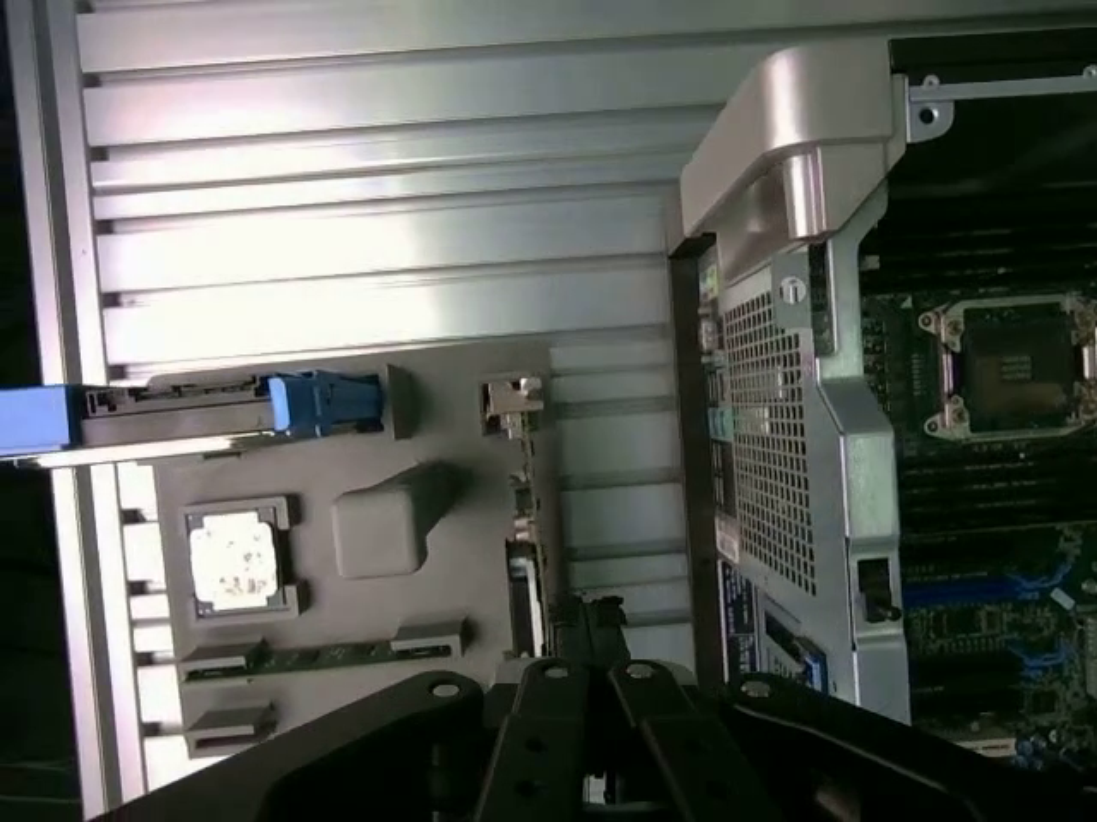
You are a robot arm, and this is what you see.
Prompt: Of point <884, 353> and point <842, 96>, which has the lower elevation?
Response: Point <884, 353>

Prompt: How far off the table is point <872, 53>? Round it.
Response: Approx. 0.17 m

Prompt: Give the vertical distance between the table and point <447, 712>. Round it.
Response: Approx. 0.27 m

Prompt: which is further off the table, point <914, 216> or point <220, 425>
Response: Point <220, 425>

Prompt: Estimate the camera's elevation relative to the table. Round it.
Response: Approx. 0.37 m

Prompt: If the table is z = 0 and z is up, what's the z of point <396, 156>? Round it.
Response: Approx. 0.00 m

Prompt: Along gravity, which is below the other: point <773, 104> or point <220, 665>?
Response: Point <220, 665>

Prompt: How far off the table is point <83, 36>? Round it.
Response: Approx. 0.00 m

